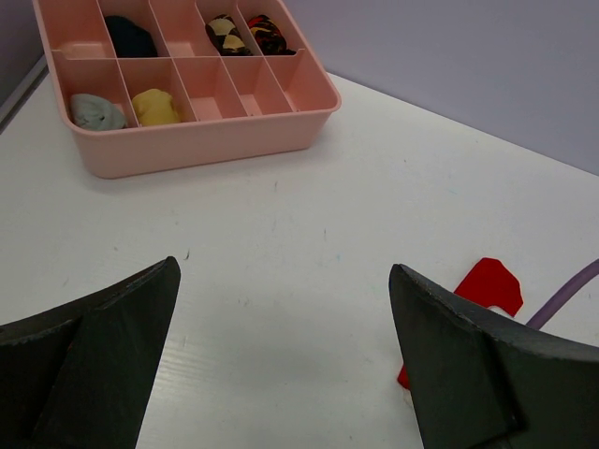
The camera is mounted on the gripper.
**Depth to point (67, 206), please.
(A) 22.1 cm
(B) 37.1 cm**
(B) 37.1 cm

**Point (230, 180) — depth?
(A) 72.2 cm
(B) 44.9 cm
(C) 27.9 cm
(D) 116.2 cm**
(B) 44.9 cm

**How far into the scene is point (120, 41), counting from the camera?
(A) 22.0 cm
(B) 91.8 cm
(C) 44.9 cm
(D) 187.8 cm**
(C) 44.9 cm

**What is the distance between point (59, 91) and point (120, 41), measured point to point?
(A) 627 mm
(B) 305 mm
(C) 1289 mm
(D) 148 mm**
(D) 148 mm

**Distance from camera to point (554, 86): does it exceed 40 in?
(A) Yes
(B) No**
(B) No

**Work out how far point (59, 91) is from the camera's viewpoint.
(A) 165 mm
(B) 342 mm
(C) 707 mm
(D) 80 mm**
(B) 342 mm

